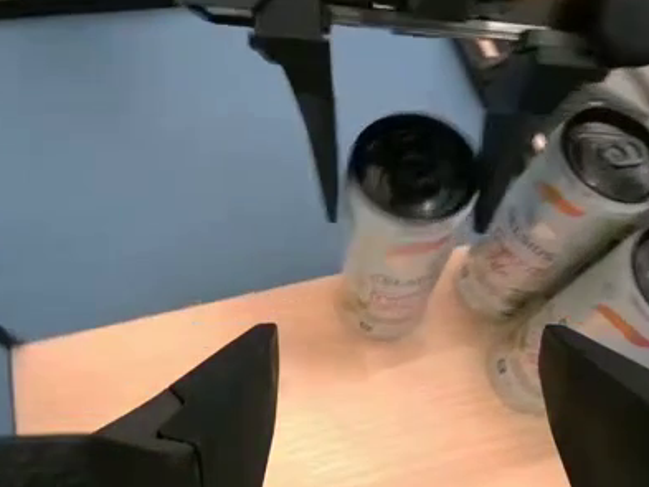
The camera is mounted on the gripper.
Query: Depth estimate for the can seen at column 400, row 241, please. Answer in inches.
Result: 8.6in
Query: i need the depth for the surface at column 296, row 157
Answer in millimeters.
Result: 455mm
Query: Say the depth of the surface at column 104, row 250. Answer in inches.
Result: 15.5in
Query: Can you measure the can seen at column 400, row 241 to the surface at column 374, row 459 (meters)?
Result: 0.146m
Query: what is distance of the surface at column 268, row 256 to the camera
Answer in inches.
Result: 16.0in
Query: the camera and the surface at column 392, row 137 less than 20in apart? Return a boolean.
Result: true
